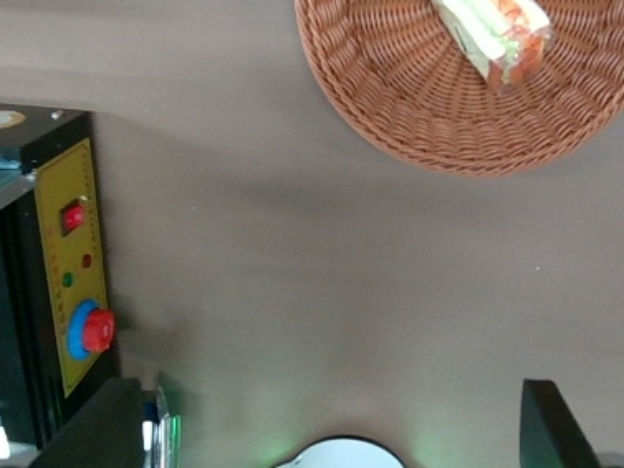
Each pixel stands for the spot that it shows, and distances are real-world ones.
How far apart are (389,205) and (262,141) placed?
0.451 feet

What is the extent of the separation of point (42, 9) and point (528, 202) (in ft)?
1.59

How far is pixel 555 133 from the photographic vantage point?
1.707 ft

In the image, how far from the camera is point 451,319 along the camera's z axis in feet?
2.20

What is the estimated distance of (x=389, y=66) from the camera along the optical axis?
1.807 ft

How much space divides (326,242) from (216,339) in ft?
0.58

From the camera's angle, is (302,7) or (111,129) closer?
(302,7)

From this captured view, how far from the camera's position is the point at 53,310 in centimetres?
60.7

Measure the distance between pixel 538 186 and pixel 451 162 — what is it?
0.372ft

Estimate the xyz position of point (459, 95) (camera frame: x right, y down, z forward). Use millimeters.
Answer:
(130, -123, 552)

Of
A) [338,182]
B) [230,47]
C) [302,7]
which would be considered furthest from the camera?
[338,182]

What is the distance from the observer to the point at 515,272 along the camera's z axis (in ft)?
2.08

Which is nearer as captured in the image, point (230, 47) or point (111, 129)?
point (230, 47)

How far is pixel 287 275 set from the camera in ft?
2.23

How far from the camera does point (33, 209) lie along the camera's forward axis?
553 millimetres

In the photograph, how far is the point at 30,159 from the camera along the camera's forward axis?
537 mm

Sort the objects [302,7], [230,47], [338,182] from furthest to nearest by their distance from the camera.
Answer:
[338,182] > [230,47] > [302,7]

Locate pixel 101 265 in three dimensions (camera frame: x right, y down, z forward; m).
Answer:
(-0.213, 0.031, 0.689)

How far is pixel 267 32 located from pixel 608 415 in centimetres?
54.5

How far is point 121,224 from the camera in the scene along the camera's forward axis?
2.243 feet

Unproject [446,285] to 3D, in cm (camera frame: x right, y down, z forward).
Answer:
(13.8, 5.2, 65.4)

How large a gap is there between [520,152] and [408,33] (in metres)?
0.14

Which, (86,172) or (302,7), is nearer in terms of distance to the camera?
(302,7)
